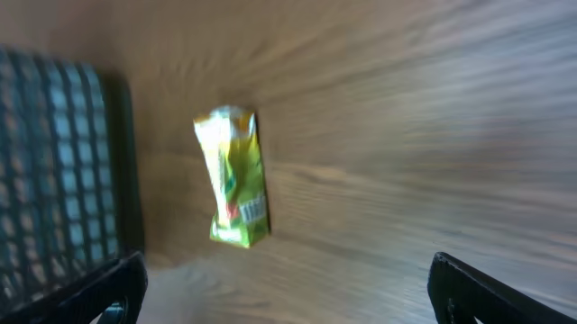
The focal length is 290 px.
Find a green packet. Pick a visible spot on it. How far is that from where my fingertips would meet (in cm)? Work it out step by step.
Where the fingertips would meet: pixel (285, 267), depth ~ 9.5 cm
Green packet: pixel (233, 176), depth ~ 28.2 cm
Ahead = object depth - fingertip depth = 28.2 - 9.5 = 18.7 cm
Right of the fingertips ~ -5.0 cm
Down from the fingertips ~ -1.9 cm
Distance = sqrt(ahead**2 + right**2 + down**2) = sqrt(18.7**2 + (-5.0)**2 + (-1.9)**2) = 19.4 cm
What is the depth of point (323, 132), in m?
0.263
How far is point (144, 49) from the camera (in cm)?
41.3
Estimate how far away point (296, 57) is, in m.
0.270
